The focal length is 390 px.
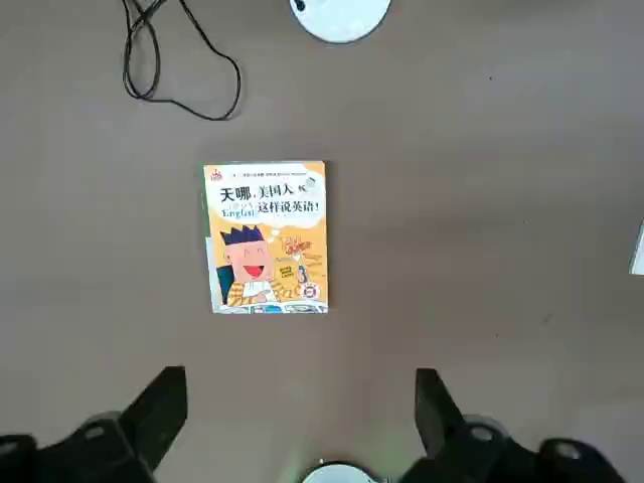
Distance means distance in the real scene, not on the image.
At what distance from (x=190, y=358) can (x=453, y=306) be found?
1.509 ft

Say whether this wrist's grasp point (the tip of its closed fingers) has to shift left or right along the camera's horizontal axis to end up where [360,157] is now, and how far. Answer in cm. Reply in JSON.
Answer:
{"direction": "right", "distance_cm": 6.4}

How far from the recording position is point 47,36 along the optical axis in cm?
55.0

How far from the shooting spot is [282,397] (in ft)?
2.30

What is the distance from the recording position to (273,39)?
54.5cm

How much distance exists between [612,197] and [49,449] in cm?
72.9

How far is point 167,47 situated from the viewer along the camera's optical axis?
0.55 m

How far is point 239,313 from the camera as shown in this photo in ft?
2.10

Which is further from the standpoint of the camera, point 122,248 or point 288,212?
point 122,248

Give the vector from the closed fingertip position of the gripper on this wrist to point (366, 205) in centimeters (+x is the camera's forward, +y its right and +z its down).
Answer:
(44.9, 7.5, -11.5)

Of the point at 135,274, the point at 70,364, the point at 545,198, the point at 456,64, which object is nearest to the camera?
the point at 456,64

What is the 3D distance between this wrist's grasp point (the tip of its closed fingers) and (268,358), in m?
0.55

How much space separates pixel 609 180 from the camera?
59.1 cm

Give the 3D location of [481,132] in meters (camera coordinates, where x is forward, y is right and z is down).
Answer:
(0.574, 0.233, -0.170)

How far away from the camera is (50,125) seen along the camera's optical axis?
0.58m

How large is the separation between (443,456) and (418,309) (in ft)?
1.89

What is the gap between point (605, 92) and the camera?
55.7 centimetres

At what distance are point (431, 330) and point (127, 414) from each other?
609mm

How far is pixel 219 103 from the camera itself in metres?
0.57

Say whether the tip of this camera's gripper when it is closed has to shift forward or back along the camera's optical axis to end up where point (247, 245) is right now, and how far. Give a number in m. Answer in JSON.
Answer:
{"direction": "forward", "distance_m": 0.447}

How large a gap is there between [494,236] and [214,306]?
0.46 meters

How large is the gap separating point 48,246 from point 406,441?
70.8 cm

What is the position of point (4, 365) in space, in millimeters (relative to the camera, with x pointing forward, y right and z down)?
(690, -568, 211)

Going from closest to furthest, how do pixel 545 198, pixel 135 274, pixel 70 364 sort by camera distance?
pixel 545 198
pixel 135 274
pixel 70 364

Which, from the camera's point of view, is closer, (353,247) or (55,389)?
(353,247)

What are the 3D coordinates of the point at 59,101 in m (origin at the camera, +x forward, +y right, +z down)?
(0.572, -0.391, -0.216)

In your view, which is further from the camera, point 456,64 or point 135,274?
point 135,274
